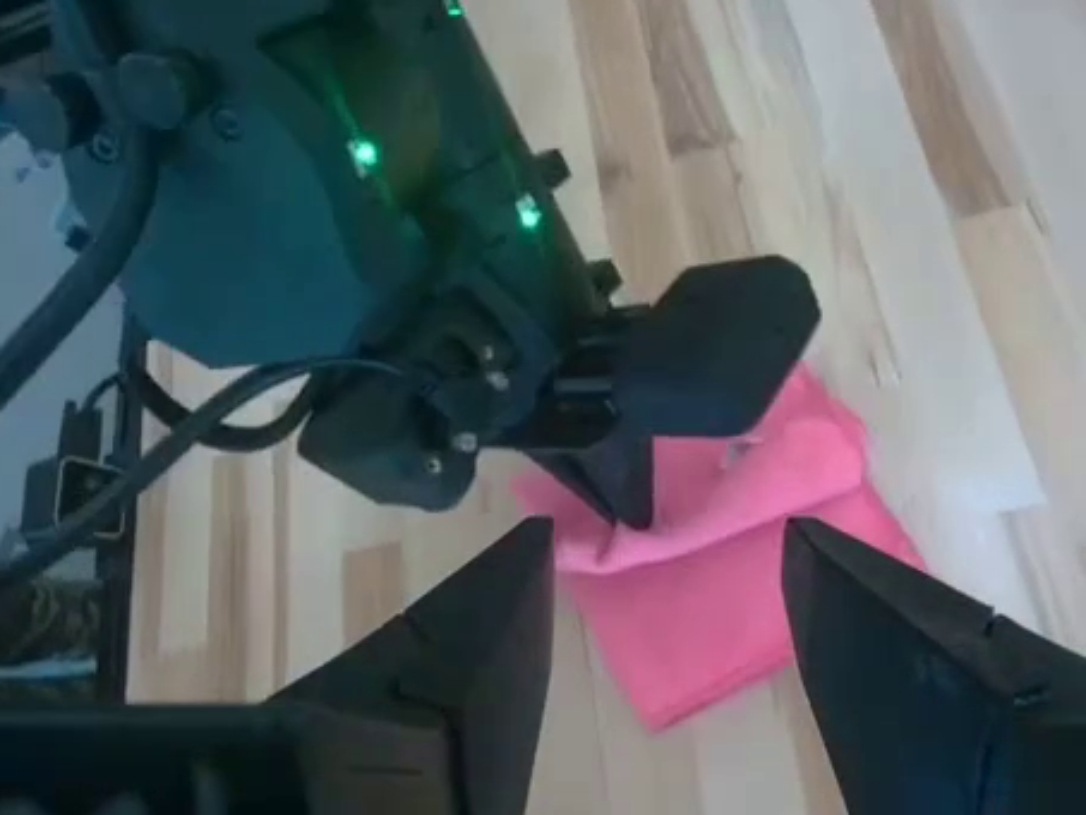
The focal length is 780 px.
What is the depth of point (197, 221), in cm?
15.9
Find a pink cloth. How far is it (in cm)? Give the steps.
Position in the image: (674, 583)
Opposite edges: (582, 607), (865, 466)
Size in the image = √((865 - 582)² + (607 - 466)²) = 316 px
Actual size ≈ 15.1 cm
Distance = focal length × actual size / size in the image = 780 × 15.1 / 316 = 37.3 cm
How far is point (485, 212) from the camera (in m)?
0.222
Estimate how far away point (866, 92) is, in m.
0.431
